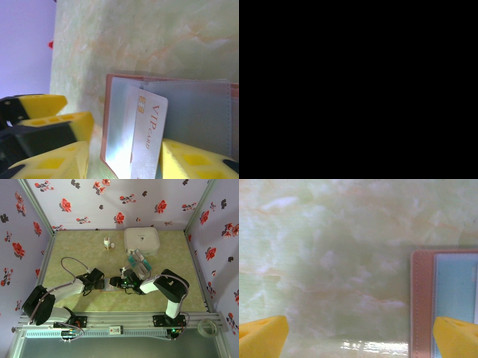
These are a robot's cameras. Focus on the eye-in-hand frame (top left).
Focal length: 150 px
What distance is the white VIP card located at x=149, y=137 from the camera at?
0.093 meters
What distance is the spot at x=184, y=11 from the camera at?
0.099 meters
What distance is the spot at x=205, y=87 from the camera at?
0.083 meters
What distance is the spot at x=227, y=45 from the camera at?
0.078 meters
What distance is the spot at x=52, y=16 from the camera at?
0.539 meters
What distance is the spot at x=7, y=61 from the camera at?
0.489 meters
